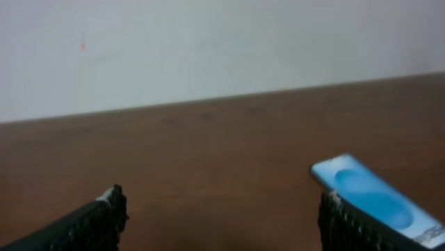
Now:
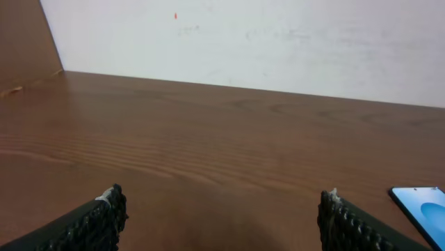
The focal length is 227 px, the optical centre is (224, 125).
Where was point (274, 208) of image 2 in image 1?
[207, 218]
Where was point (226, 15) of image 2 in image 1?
[134, 36]
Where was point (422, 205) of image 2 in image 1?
[336, 173]
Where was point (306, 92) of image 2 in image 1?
[233, 93]
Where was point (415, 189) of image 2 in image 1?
[330, 160]
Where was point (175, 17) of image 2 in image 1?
[81, 47]
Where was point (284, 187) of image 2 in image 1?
[216, 194]
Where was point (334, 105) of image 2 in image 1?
[259, 100]
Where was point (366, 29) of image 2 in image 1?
[268, 27]
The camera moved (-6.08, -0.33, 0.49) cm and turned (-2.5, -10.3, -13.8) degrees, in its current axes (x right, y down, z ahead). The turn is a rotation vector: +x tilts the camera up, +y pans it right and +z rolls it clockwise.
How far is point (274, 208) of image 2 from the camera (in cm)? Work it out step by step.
Same point in image 1: (207, 218)
Lens distortion: small
Without the rotation = (207, 218) rotated by (2.5, 10.3, 13.8) degrees = (227, 204)
Disparity in x = 227 - 274 = -47 px
Pixels from centre = 227 - 224 = 3 px
Depth = (focal length * move right - pixels from centre * move ahead) / disparity = (227 * (-6.08) - 3 * 0.49) / (-47) = (-1380.16 - 1.47) / (-47) = -1381.63 / (-47) = 29.4 cm
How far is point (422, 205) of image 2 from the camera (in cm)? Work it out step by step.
Same point in image 1: (336, 173)
Lens distortion: small
Without the rotation = (336, 173) rotated by (2.5, 10.3, 13.8) degrees = (374, 200)
Disparity in x = 374 - 422 = -48 px
Pixels from centre = 374 - 224 = 150 px
Depth = (focal length * move right - pixels from centre * move ahead) / disparity = (227 * (-6.08) - 150 * 0.49) / (-48) = (-1380.16 - 73.5) / (-48) = -1453.66 / (-48) = 30.3 cm
